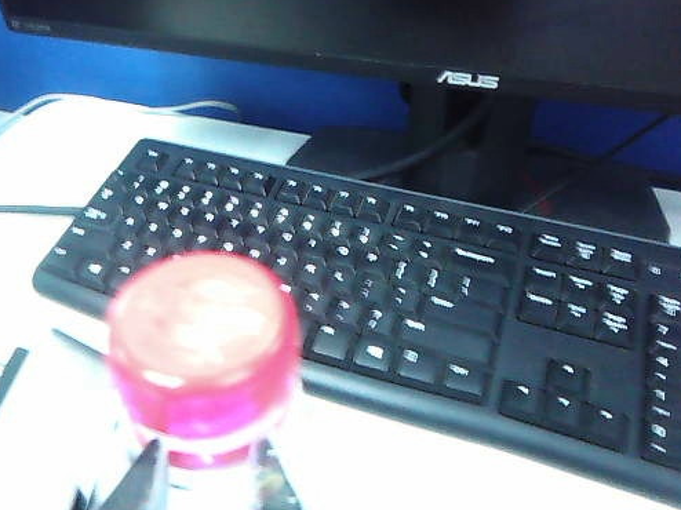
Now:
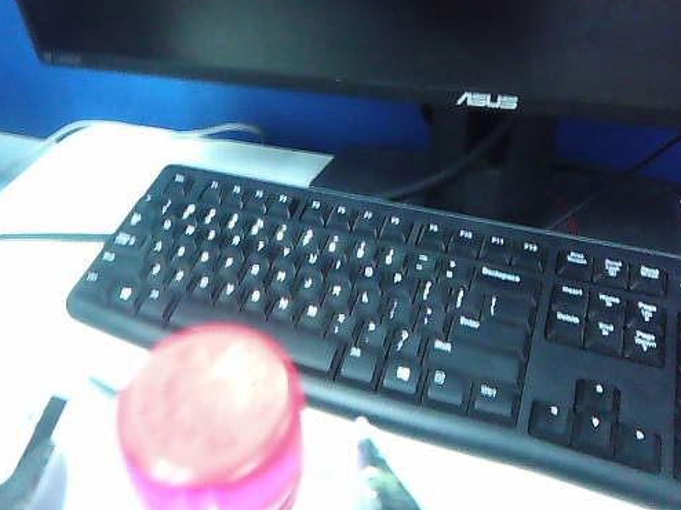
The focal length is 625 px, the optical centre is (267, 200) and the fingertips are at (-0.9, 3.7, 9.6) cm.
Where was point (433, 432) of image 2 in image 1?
[402, 409]
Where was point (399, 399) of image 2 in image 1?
[370, 376]
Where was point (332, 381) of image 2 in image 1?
[304, 358]
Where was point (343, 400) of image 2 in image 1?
[314, 377]
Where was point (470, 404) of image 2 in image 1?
[441, 382]
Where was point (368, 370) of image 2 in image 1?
[341, 347]
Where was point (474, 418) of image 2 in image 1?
[444, 396]
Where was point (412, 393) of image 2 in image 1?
[384, 371]
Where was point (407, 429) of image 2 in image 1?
[377, 406]
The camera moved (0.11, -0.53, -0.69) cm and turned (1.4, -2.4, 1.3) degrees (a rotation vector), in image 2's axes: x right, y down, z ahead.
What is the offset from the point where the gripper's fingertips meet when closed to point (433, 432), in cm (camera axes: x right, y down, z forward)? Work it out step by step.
Same point in image 1: (402, 409)
Lens distortion: small
Corrected for the turn = (402, 409) rotated by (-1.4, 2.4, -1.3) degrees = (436, 425)
Disparity in y = 425 − 432 = -7 px, too small to triangulate
Depth by eye ≈ 33.0 cm
Right of the camera ≈ 8.7 cm
Down from the camera ≈ 12.1 cm
From the fingertips = (right, down, depth) − fingertips = (8.7, 12.1, 33.0) − (-0.9, 3.7, 9.6) = (9.6, 8.4, 23.4) cm
Between the fingers? no
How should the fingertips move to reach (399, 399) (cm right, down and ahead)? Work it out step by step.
Same point in image 1: (370, 376)
Lens distortion: small
Corrected for the turn = (370, 376) rotated by (-1.4, 2.4, -1.3) degrees = (402, 391)
Disparity in y = 391 − 399 = -8 px, too small to triangulate
Depth by eye ≈ 33.9 cm
Right of the camera = (x − centre x) × depth / focal length = (399 − 267) × 33.9 / 625 = 7.2 cm
Down from the camera = (y − centre y) × depth / focal length = (399 − 200) × 33.9 / 625 = 10.8 cm
From the fingertips = (right, down, depth) − fingertips = (7.2, 10.8, 33.9) − (-0.9, 3.7, 9.6) = (8.1, 7.1, 24.3) cm
Between the fingers? no
